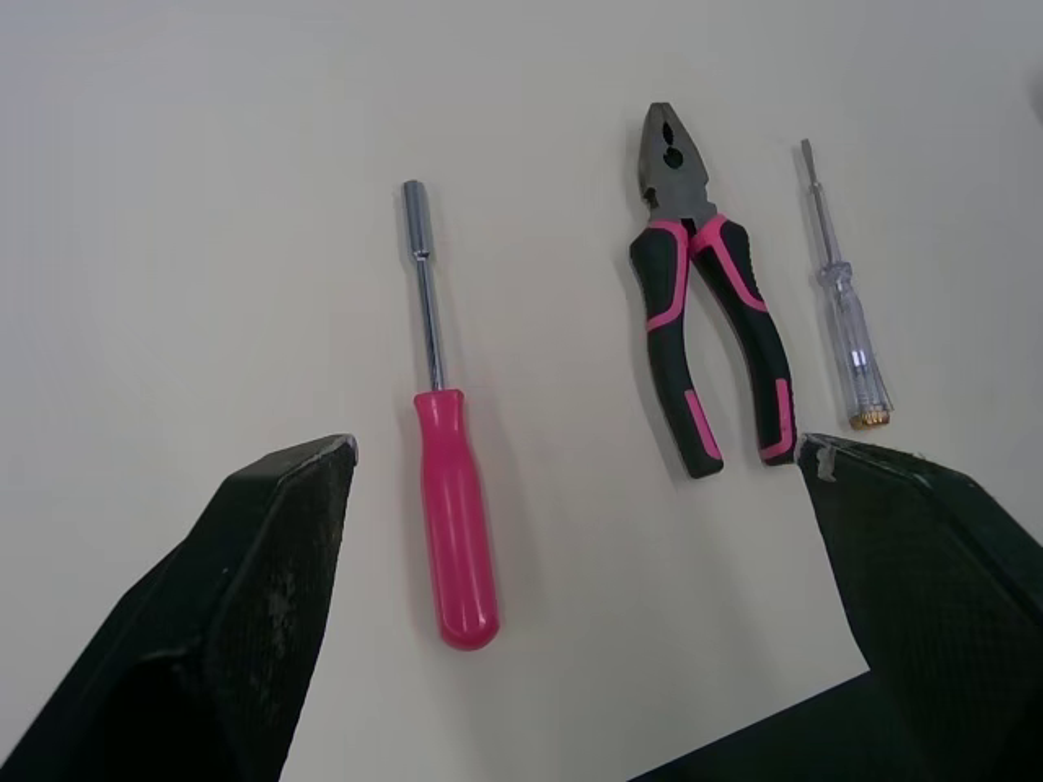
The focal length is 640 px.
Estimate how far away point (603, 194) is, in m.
0.272
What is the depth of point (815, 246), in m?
0.274
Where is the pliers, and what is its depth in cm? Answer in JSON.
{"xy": [686, 228], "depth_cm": 25.7}
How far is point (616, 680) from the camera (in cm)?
22.8
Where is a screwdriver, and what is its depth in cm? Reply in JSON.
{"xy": [458, 541], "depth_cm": 21.5}
